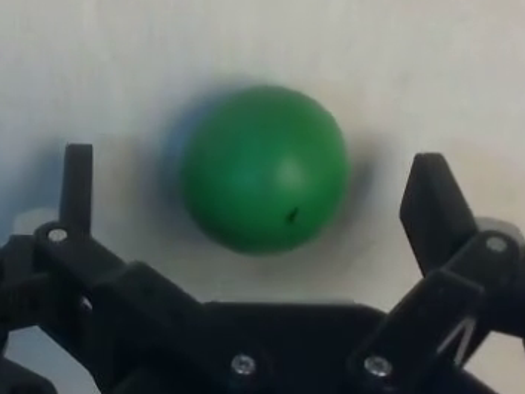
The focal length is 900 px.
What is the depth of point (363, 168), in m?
0.27
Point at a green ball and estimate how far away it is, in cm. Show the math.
Location: (263, 177)
Opposite edges: (204, 231), (325, 110)
Size in pixels = sqrt((325 - 204)^2 + (231 - 110)^2) = 171 px
True size ≈ 4.3 cm
Distance from the camera = focal length * true size / size in pixels = 900 * 4.3 / 171 = 22.6 cm
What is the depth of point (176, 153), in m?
0.26
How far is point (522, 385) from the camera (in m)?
0.32
